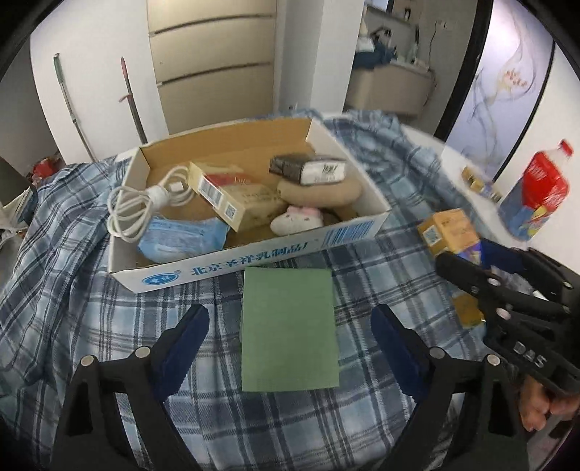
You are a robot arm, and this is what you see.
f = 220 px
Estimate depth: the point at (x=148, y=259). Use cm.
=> It's 17.2 cm away.
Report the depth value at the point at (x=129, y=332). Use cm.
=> 14.1 cm.
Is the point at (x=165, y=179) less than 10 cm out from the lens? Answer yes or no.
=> No
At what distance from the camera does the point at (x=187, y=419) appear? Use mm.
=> Close to 110 mm.
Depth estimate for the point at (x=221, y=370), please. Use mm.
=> 135 mm or so.
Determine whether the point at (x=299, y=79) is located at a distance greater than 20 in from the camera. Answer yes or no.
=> Yes
